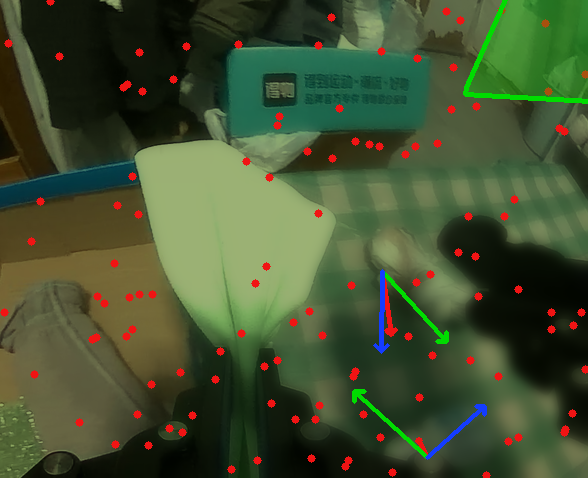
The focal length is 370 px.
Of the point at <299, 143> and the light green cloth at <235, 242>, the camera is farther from the point at <299, 143>.
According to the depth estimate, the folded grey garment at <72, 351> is 0.233 m from the camera.
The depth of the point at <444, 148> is 1.135 m.
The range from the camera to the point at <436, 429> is 0.244 m.
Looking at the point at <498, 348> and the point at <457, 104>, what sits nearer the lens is the point at <498, 348>.
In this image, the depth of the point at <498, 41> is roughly 1.441 m.
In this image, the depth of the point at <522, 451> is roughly 0.260 m.
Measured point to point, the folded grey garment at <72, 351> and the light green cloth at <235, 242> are 0.196 m apart.
